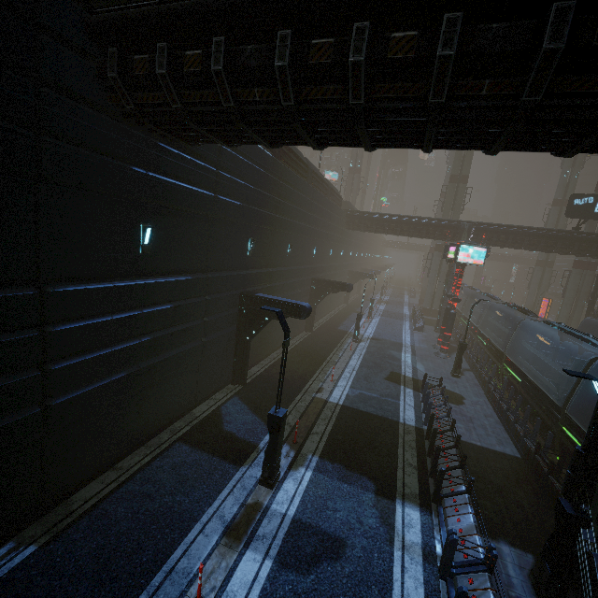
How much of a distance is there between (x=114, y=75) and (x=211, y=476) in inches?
435

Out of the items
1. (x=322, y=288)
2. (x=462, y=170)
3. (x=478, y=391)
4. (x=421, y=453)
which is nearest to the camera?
(x=421, y=453)

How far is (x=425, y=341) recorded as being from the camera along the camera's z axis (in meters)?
29.2

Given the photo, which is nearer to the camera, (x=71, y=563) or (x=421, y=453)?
(x=71, y=563)

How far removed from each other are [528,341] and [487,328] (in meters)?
7.99

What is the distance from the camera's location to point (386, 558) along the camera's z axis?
7.74 metres

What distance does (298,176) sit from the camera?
63.2 feet

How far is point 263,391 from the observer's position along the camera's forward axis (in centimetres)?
1542

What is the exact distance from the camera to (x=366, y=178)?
69.1 meters

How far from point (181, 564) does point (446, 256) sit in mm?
27097

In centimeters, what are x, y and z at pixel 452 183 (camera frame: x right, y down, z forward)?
(2024, -1520, 3938)

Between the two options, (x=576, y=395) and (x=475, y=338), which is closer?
(x=576, y=395)

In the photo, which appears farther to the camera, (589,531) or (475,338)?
(475,338)

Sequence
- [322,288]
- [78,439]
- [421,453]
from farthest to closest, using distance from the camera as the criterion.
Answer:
[322,288]
[421,453]
[78,439]

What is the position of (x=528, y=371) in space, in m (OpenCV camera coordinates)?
(13.86, 4.37, 18.06)

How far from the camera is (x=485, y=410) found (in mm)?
16547

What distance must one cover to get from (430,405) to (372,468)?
15.6 feet

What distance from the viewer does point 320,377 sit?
17.9 meters

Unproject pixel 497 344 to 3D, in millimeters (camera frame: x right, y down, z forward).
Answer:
(16415, 3746, 24719)

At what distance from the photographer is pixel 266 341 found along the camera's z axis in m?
19.8

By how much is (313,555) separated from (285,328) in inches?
228

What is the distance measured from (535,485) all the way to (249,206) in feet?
53.5

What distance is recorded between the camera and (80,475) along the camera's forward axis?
28.2 feet
